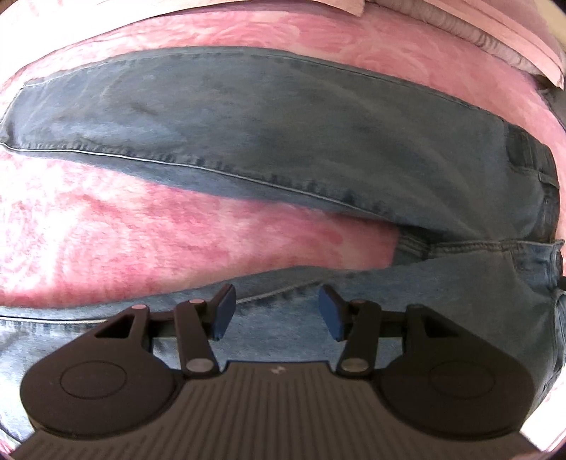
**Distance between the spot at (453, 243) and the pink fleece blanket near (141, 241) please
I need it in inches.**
10.4 inches.

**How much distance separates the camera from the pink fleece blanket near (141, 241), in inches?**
8.0 inches.

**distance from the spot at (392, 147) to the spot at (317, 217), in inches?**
4.2 inches.

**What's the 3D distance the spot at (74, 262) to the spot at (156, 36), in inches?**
13.9 inches.

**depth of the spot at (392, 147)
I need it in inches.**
9.2 inches.

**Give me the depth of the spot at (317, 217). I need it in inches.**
8.6 inches.

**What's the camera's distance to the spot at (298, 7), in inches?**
13.2 inches.

